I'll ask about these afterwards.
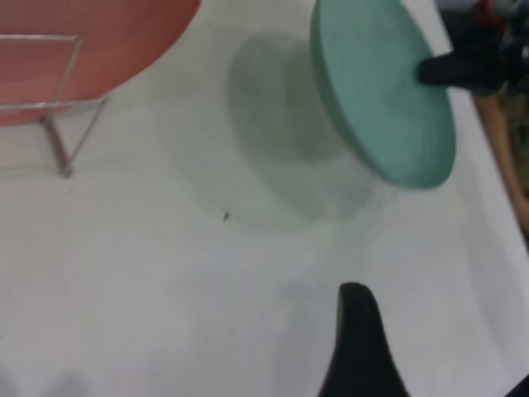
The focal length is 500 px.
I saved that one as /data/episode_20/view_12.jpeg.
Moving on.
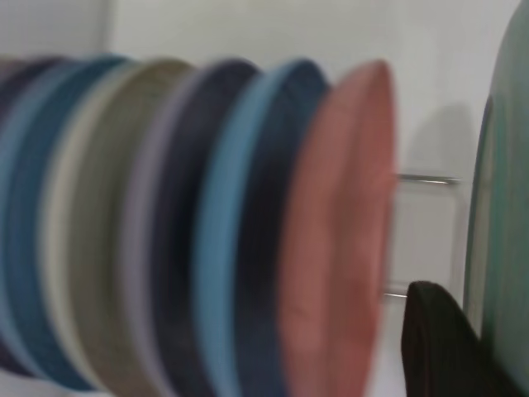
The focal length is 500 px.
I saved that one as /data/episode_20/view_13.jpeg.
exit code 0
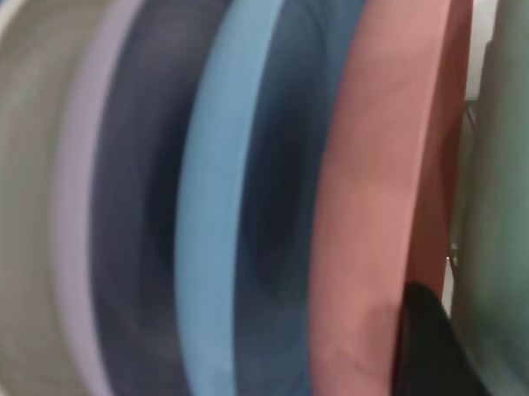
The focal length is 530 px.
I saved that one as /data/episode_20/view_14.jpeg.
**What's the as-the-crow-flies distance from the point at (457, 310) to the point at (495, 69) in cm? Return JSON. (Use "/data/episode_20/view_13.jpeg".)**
{"estimate_cm": 28.3}

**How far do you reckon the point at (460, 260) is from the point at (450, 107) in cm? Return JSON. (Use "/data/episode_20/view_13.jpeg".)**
{"estimate_cm": 10.9}

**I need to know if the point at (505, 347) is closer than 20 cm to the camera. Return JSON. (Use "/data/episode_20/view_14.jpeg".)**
{"estimate": true}

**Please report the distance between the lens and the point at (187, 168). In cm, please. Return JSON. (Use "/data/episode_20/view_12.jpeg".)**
{"estimate_cm": 39.9}

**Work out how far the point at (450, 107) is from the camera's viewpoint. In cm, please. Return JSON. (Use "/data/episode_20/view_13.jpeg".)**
{"estimate_cm": 36.1}

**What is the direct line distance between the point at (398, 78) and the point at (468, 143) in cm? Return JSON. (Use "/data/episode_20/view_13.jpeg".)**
{"estimate_cm": 6.8}

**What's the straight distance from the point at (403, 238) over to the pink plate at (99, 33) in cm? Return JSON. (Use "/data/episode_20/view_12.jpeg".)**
{"estimate_cm": 36.5}

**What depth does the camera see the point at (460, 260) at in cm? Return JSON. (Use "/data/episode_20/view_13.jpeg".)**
{"estimate_cm": 36.4}

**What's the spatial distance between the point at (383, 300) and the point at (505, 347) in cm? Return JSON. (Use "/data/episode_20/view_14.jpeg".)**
{"estimate_cm": 4.2}

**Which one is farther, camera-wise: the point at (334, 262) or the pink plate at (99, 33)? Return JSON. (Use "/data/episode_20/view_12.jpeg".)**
{"estimate": "point at (334, 262)"}

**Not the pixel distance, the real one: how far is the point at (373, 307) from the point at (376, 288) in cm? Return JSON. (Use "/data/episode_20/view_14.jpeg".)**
{"estimate_cm": 0.4}

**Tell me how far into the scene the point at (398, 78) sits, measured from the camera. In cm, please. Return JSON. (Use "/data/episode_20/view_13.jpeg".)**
{"estimate_cm": 37.0}

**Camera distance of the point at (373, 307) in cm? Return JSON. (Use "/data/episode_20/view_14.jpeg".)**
{"estimate_cm": 9.8}

